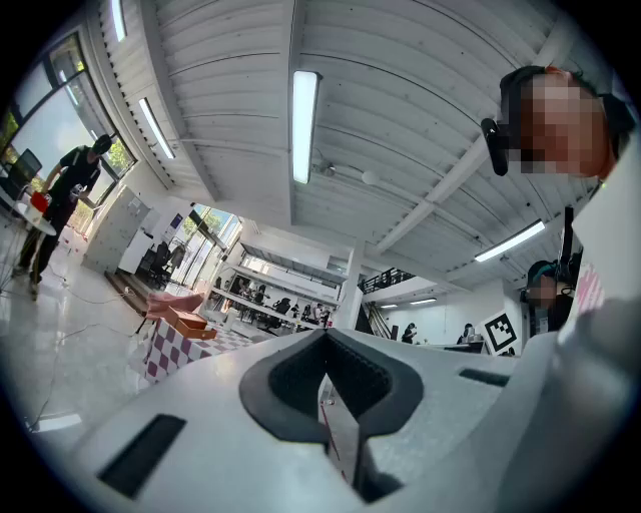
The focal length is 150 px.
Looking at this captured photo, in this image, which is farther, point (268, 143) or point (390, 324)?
point (390, 324)

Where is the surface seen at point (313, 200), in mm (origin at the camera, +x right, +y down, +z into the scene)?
(-144, -962, 2590)

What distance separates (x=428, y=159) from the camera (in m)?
1.369

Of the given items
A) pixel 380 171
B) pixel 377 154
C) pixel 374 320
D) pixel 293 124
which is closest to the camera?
pixel 293 124

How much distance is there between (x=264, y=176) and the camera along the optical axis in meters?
2.334

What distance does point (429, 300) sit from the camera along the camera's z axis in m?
4.569

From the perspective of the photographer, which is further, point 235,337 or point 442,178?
point 442,178

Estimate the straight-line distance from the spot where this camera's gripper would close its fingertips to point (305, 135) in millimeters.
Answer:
1656

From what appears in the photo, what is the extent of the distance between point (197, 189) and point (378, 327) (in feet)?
25.622

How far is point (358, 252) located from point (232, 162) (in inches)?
115.11

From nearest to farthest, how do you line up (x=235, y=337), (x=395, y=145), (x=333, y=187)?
(x=235, y=337) → (x=395, y=145) → (x=333, y=187)

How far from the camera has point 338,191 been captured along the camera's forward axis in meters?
2.254

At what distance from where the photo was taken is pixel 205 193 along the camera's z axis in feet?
10.322

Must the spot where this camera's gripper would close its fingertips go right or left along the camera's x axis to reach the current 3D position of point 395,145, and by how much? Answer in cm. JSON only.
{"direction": "right", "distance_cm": 81.0}

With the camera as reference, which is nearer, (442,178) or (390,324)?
(442,178)

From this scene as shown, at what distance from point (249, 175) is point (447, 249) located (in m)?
4.070

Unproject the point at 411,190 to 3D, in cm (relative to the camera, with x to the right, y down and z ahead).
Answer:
(122.0, -88.3, 181.3)

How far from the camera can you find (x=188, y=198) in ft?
10.262

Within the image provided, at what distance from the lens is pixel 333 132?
1.455m

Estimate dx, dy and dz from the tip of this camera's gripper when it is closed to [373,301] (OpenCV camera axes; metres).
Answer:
(2.485, 2.206, 6.922)

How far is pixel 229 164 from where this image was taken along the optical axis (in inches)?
87.56

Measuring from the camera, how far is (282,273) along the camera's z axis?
6.517 metres

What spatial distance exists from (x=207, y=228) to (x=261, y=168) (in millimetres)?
5169

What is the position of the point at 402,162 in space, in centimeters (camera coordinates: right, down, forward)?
(95.8, -110.8, 152.7)

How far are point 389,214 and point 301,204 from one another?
158.2 cm

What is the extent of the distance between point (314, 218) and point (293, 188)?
0.820 m

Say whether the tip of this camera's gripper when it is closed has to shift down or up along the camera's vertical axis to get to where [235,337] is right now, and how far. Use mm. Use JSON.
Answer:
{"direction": "down", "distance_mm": 615}
